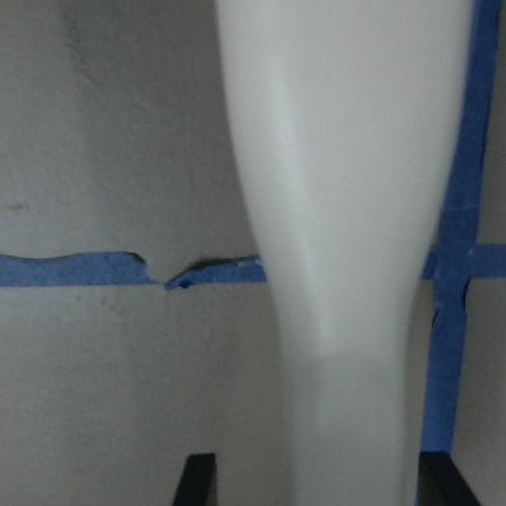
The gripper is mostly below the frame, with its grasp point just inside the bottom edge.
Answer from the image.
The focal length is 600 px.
in-hand camera vertical offset from the gripper axis to the brush handle: up by 100mm
the brush handle z distance from camera: 96mm
